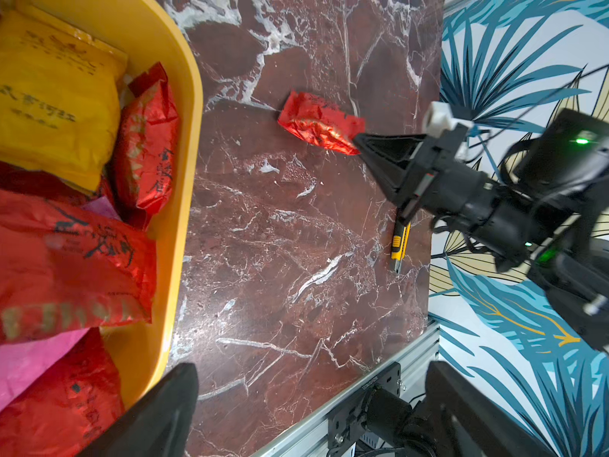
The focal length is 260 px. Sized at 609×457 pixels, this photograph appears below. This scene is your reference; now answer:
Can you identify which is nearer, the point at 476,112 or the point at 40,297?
the point at 40,297

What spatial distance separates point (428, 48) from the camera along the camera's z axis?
0.524m

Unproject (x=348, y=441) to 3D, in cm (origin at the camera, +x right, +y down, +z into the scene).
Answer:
(6.8, 30.9, 39.5)

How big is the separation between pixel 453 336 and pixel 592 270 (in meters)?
0.513

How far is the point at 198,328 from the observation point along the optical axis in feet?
0.799

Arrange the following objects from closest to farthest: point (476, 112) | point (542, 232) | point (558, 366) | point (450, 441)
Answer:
1. point (450, 441)
2. point (542, 232)
3. point (558, 366)
4. point (476, 112)

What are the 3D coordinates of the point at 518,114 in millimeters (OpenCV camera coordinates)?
(443, -222, 517)

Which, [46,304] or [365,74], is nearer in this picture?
[46,304]

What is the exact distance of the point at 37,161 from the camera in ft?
0.396

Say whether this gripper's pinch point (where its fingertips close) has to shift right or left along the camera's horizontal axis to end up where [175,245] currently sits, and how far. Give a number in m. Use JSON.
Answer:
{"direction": "left", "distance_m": 0.084}

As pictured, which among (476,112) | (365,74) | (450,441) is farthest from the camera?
(476,112)

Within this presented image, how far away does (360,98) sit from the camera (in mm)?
383

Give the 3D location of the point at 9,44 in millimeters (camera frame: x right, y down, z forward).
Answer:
(-147, -86, 131)

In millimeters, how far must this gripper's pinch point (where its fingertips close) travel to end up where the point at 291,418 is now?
296

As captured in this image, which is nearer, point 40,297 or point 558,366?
point 40,297

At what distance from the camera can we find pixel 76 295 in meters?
0.112

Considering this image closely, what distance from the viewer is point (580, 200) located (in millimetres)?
207

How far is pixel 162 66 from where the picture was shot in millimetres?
163

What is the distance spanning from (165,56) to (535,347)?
29.02 inches

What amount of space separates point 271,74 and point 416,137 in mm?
170

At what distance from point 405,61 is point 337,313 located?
17.19 inches

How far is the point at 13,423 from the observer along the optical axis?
0.399 ft

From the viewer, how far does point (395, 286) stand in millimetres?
491

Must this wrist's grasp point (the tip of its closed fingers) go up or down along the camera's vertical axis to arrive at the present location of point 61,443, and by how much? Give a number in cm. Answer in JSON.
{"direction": "down", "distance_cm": 4.6}

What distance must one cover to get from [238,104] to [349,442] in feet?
1.552

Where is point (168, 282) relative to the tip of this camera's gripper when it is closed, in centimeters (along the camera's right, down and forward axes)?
(-8.8, -1.8, 6.9)

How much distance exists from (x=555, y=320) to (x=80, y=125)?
0.733m
